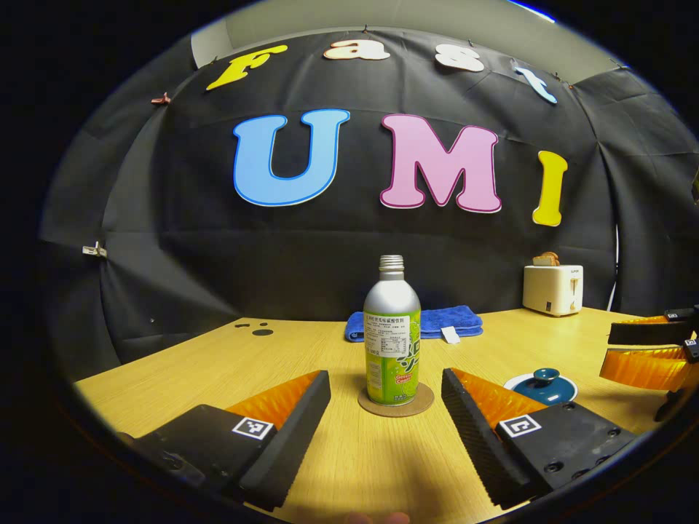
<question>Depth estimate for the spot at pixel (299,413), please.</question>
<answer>Approximately 3.4 inches</answer>
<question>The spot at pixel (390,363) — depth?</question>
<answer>Approximately 9.2 inches</answer>
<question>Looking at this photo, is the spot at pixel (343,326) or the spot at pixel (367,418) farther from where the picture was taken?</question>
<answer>The spot at pixel (343,326)</answer>
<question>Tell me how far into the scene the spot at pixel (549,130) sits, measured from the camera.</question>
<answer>Approximately 20.1 inches</answer>
